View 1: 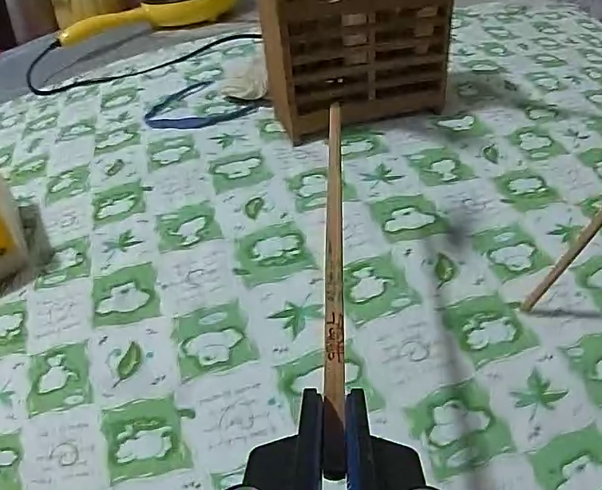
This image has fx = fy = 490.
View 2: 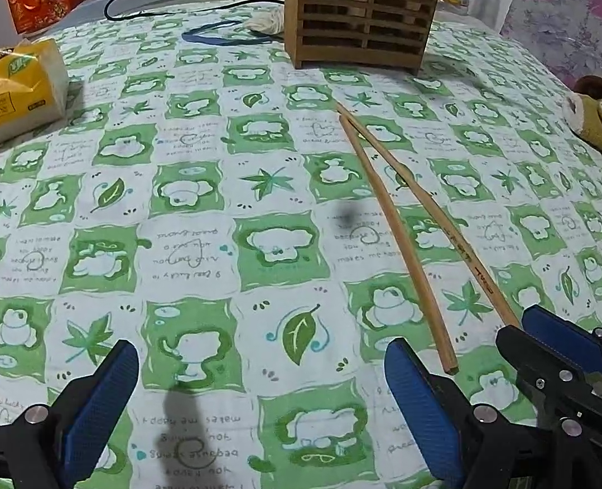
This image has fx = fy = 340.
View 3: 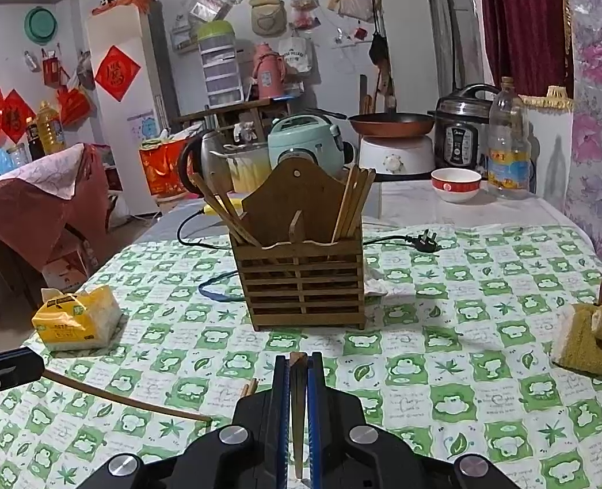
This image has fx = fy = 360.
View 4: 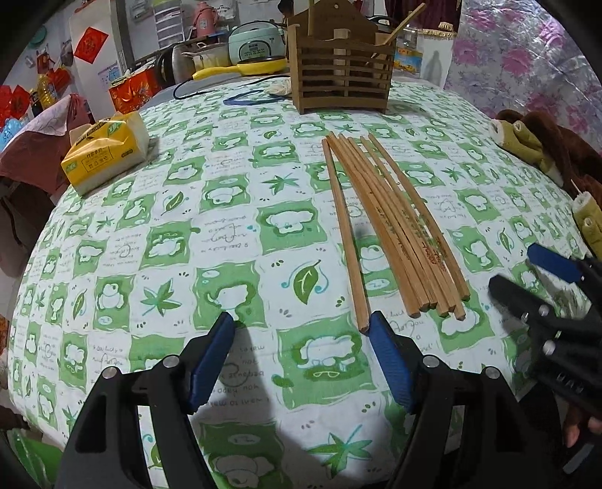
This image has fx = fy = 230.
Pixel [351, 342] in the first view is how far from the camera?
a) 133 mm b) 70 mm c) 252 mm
c)
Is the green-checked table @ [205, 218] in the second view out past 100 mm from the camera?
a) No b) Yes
b)
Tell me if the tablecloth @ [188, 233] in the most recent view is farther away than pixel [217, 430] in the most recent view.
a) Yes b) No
a)
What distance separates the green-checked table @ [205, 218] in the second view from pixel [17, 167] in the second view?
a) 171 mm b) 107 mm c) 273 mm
a)
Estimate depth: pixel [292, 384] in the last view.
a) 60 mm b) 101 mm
b)
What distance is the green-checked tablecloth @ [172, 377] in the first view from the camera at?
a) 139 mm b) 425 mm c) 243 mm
c)
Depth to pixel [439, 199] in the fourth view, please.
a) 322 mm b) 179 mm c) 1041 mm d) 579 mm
b)
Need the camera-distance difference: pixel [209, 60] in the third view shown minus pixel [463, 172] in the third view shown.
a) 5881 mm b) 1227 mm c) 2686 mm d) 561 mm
b)
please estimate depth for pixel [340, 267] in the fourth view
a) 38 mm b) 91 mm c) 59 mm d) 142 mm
d)
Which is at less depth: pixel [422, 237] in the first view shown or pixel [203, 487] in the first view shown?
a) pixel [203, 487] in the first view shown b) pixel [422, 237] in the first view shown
a)
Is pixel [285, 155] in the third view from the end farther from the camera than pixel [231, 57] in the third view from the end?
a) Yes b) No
b)
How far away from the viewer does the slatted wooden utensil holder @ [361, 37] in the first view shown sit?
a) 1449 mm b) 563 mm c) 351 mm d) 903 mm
c)
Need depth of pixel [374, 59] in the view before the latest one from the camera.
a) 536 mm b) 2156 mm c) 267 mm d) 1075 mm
b)
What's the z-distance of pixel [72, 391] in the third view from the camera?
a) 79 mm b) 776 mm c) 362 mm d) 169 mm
c)
